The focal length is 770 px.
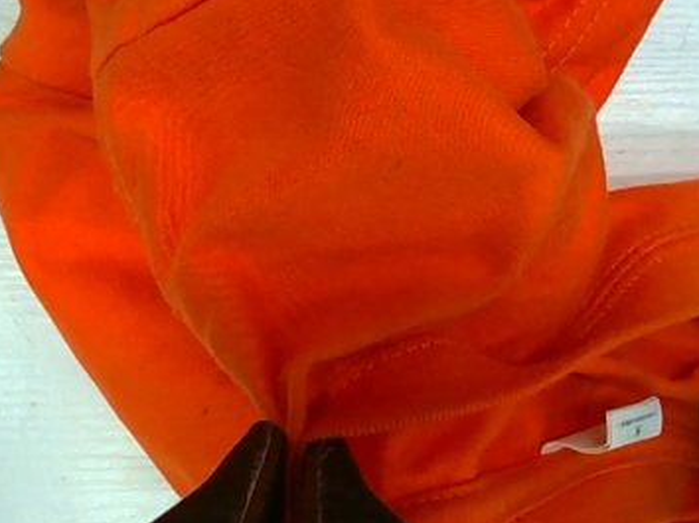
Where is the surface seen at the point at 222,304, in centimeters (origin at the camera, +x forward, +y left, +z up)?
(13.6, 2.3, -0.8)

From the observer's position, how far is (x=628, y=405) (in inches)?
8.78

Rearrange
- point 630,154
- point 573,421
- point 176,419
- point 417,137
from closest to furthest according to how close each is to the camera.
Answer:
point 417,137 → point 176,419 → point 573,421 → point 630,154

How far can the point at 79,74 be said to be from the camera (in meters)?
0.190

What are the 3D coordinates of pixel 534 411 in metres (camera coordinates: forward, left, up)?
(0.209, -0.050, -0.041)

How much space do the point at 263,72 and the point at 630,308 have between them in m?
0.123

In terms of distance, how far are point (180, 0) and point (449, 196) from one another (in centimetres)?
5.9

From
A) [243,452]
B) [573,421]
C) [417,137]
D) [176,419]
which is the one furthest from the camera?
[573,421]

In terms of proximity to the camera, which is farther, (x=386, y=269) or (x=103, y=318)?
(x=103, y=318)

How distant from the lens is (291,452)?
0.140 meters

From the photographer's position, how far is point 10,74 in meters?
0.191

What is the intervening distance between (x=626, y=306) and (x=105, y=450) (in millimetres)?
155

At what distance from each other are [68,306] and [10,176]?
34 millimetres

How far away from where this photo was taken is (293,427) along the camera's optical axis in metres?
0.142

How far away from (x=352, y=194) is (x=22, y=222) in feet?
0.306

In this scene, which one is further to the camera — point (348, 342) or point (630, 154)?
point (630, 154)

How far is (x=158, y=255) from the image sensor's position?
135 mm

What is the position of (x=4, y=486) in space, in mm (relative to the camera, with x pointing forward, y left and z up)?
(220, 103, -67)

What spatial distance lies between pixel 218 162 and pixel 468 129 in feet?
0.156

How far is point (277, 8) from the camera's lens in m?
0.141

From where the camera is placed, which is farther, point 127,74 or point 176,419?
point 176,419

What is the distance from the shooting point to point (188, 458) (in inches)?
7.26

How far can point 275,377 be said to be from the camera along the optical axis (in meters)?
0.142
